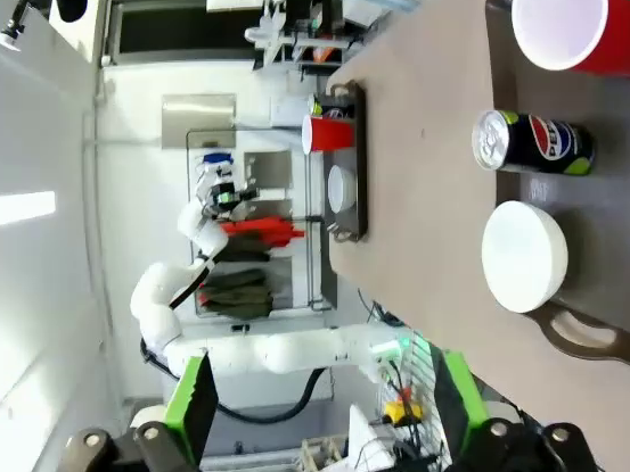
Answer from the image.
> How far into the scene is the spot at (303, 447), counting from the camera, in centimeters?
373 centimeters.
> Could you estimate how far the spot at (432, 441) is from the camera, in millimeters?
952 millimeters.
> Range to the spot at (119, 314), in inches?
177 inches.
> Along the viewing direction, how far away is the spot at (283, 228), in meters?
4.19 meters.
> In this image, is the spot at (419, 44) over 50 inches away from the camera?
No.
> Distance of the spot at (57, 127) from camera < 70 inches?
No.
